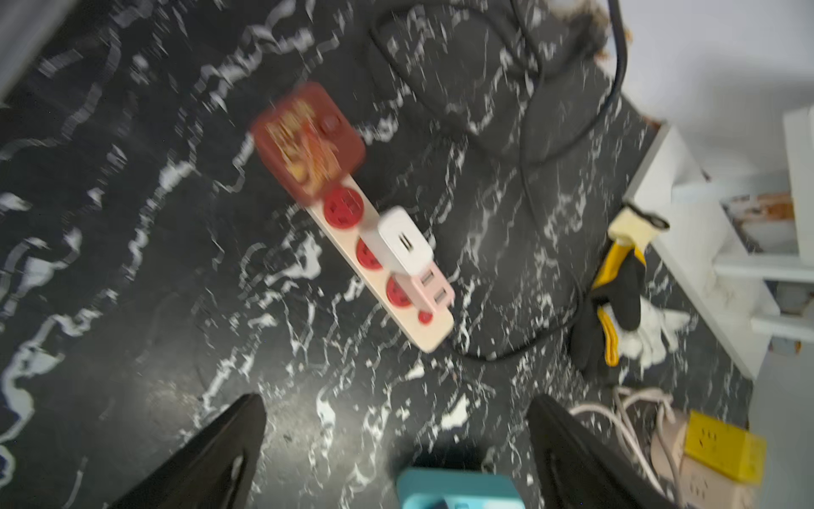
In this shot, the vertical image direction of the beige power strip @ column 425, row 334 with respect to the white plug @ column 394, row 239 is down.
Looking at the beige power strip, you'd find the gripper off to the left in this shot.
